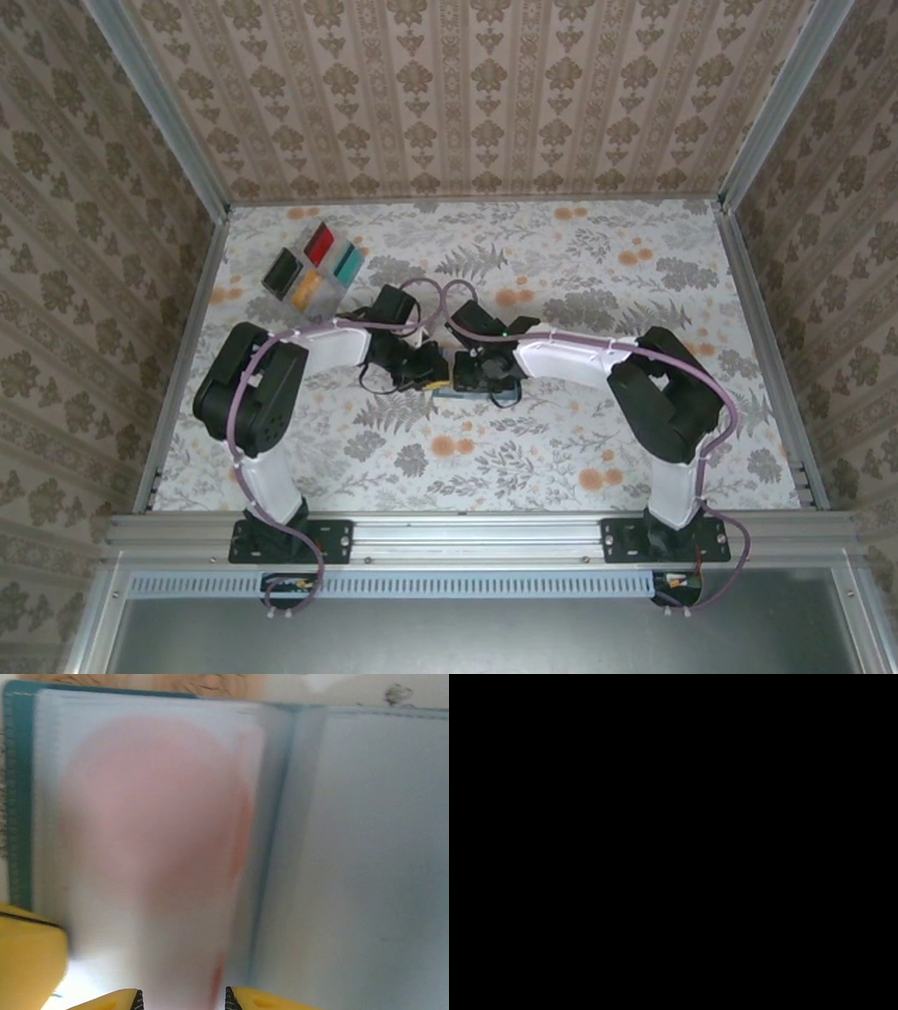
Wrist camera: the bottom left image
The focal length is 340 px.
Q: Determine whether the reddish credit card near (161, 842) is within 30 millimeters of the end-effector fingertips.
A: no
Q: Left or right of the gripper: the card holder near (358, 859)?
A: right
